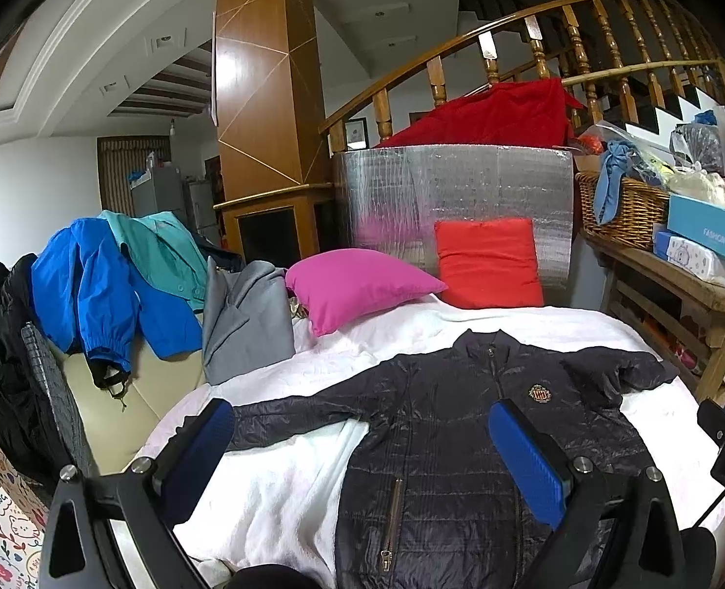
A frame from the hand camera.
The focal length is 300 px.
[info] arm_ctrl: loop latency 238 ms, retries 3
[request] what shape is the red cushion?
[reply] the red cushion is roughly square.
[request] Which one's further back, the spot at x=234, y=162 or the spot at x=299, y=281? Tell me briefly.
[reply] Probably the spot at x=234, y=162.
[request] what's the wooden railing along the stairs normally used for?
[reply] holding on to and preventing falls
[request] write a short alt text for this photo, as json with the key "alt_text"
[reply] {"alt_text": "a black quilted jacket spread out on a white cover in a cluttered room, with a robot gripper in the foreground"}
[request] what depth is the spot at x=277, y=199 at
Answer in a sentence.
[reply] It's roughly 108.6 cm from the lens.
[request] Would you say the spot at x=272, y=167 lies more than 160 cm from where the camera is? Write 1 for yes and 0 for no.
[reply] 0
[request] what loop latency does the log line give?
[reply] the log line gives a loop latency of 238 ms.
